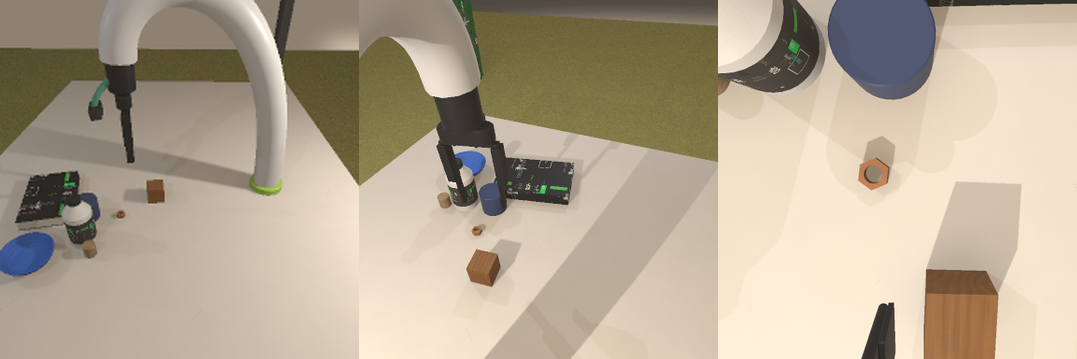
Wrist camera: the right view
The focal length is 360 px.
Q1. How far is the cylinder at (884, 44) from my fingertips? (in centimeters)
A1. roughly 15.2 centimeters

Q2. In the gripper's own coordinates, how far up or down is the nut at (865, 178) from its approach axis? (in centimeters)
A2. 3.7 centimeters up

Q3. Could you tell me how far to the left or right the bottle at (763, 44) is from the fingers? (in centimeters)
A3. 9.9 centimeters left

Q4. how much up/down does the arm need to go, in the gripper's own frame, to face the bottle at (763, 44) straight on
(in centimeters)
A4. 10.5 centimeters up

Q5. The bottle at (763, 44): how far in front of the fingers, along the direction the hand points? (in centimeters)
A5. roughly 5.9 centimeters

Q6. is the gripper right of the nut at (865, 178)
Return a boolean.
A6. true

Q7. How big is the sideways gap from the hand to the block at (960, 315), and which way? (in centimeters)
A7. 0.5 centimeters left

